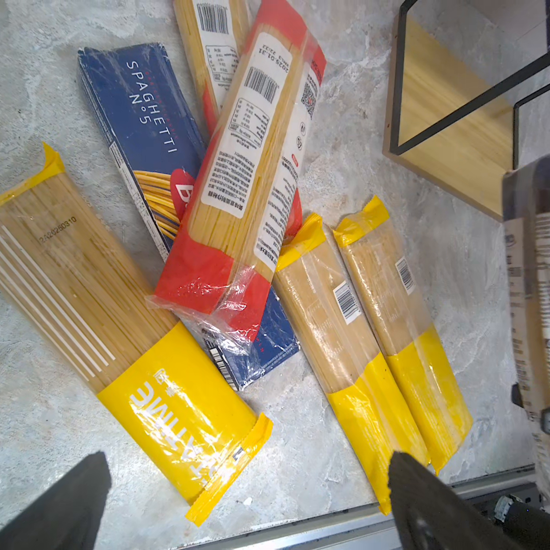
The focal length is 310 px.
Operator: Is the blue box located at <147, 124> inside 30 centimetres of the manipulator's finger tips?
A. Yes
B. No
Robot: A.
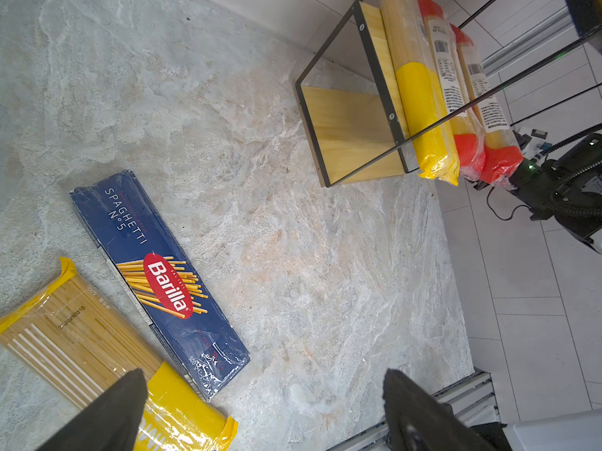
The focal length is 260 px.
Operator: Is the yellow pack located at <76, 350> inside 51 centimetres of the manipulator's finger tips?
A. Yes
B. No
Robot: A.
